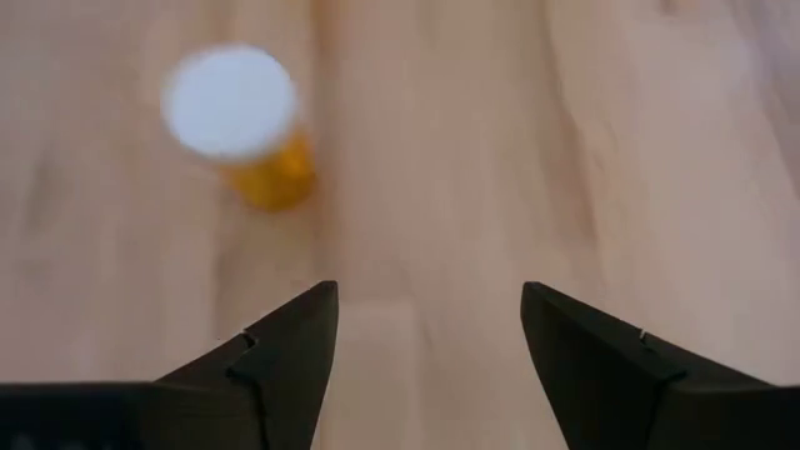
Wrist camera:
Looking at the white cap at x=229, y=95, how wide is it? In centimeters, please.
4.3 centimeters
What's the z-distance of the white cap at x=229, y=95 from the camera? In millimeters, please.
136 millimeters
